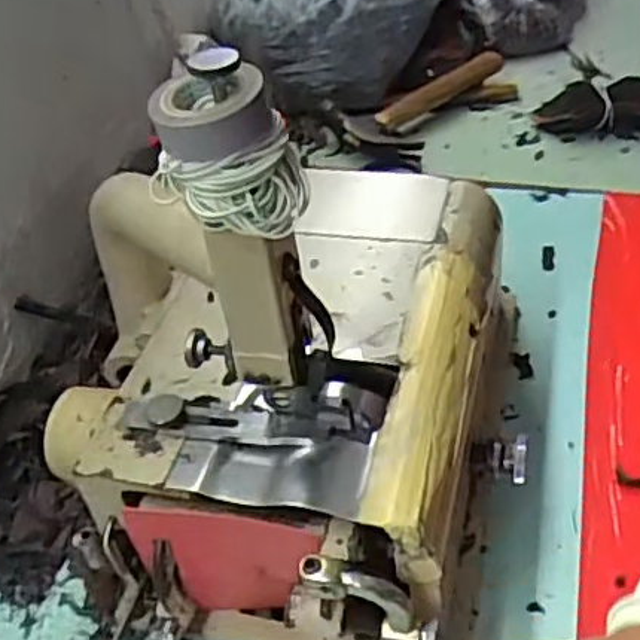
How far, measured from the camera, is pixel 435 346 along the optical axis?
549mm

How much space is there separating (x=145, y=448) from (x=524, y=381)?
34.8cm

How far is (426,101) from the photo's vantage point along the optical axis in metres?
1.01

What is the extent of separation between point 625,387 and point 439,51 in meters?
0.57

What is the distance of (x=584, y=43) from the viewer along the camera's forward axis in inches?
48.03

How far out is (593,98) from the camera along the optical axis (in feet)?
3.26

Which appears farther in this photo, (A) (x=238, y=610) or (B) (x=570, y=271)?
(B) (x=570, y=271)

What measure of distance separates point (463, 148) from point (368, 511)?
619mm

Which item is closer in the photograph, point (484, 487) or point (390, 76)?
point (484, 487)

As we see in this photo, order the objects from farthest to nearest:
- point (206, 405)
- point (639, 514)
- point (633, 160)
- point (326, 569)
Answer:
1. point (633, 160)
2. point (639, 514)
3. point (206, 405)
4. point (326, 569)

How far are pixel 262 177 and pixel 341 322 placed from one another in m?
0.21

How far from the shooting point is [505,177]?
0.94 m

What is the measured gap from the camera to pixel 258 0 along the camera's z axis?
3.161 ft

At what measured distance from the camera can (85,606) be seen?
0.60m

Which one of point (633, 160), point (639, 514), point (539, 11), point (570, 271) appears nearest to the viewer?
point (639, 514)

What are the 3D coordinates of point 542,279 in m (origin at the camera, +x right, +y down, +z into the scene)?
(0.217, -0.040, 0.810)

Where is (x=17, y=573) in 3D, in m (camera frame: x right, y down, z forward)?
(-0.222, 0.186, 0.625)

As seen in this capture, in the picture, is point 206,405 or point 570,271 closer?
point 206,405

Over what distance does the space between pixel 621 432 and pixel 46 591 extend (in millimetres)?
452

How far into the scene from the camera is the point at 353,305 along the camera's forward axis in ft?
1.93

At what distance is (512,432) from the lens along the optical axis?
2.211ft

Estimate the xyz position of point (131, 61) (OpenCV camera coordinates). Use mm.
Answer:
(-210, -289, 938)

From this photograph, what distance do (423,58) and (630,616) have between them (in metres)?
0.92
